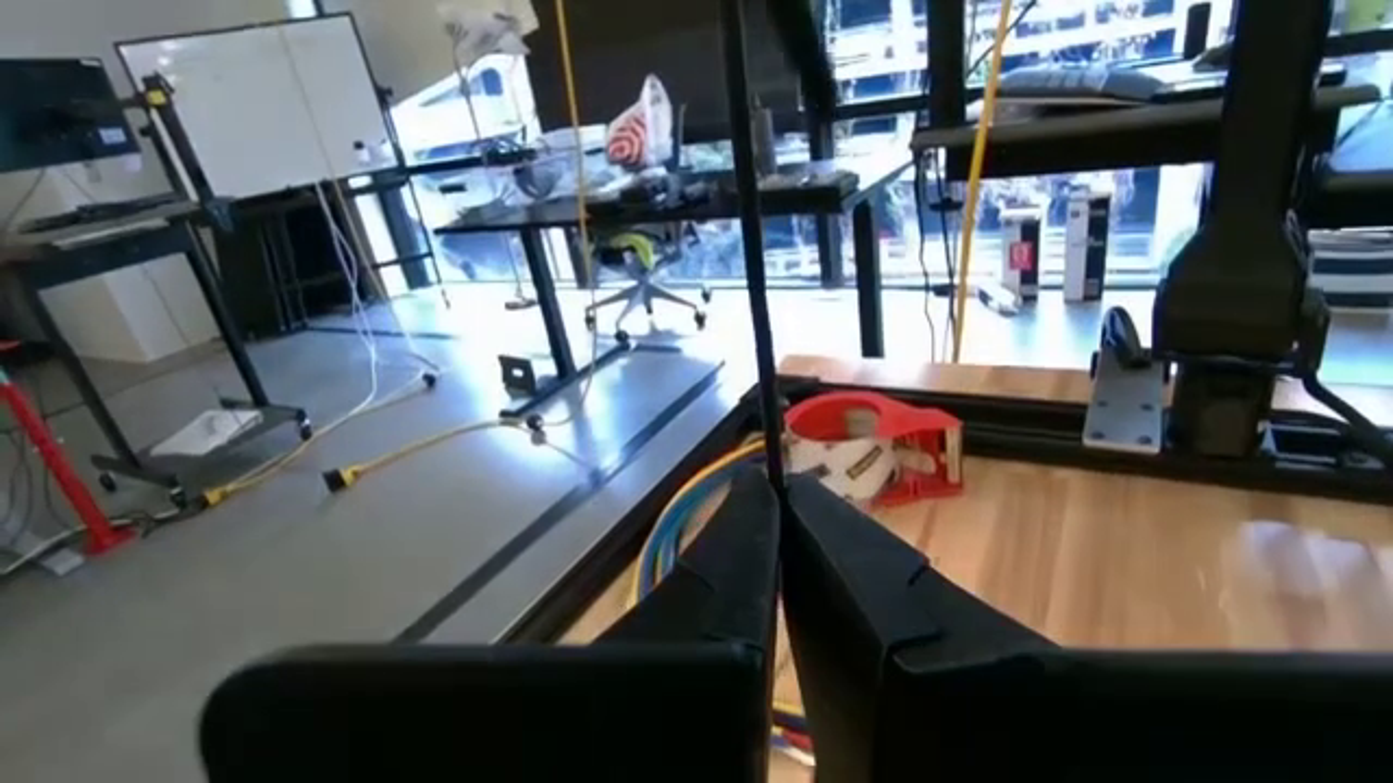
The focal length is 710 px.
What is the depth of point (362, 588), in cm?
184.7
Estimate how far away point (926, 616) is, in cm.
6.3
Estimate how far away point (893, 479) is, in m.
0.482
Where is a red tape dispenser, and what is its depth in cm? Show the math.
Position in the image: (878, 446)
Edge pixels: (873, 394), (873, 503)
Size in the image = 503 - 394 = 109 px
Real size ≈ 7.8 cm
Depth = focal length * real size / size in the image = 710 * 7.8 / 109 = 50.8 cm
